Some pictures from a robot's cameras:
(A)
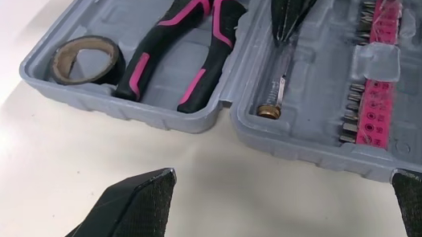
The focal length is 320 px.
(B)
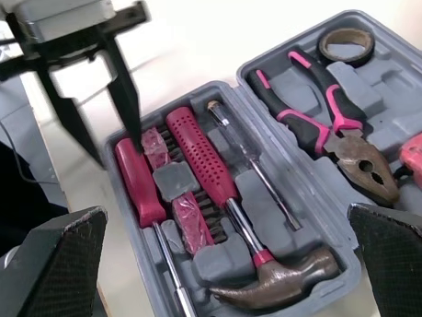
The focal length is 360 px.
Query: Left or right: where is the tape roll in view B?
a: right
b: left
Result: a: right
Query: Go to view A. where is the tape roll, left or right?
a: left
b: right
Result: a: left
